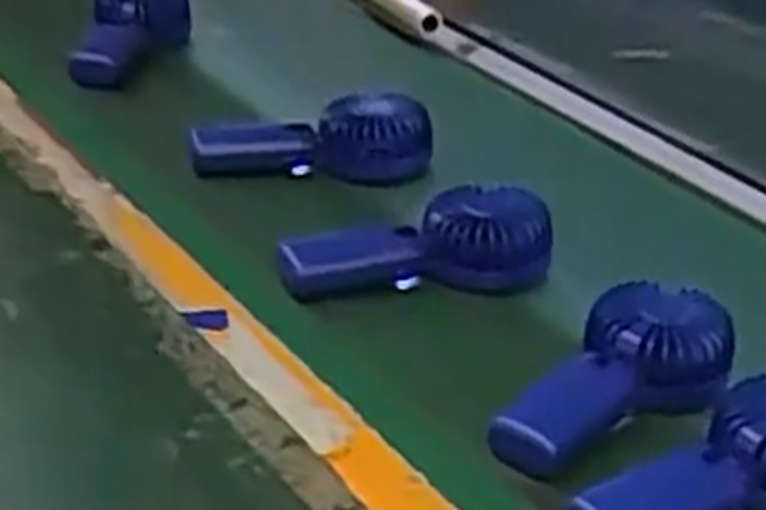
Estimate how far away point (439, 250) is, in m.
0.799
